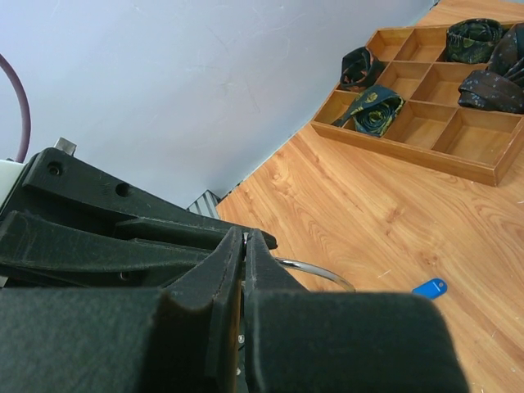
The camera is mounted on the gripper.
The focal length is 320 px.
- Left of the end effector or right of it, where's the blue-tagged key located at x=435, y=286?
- right
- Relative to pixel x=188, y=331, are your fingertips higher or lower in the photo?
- higher
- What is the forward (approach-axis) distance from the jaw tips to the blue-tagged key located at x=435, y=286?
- 3.9 in
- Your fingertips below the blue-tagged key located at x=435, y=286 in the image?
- no
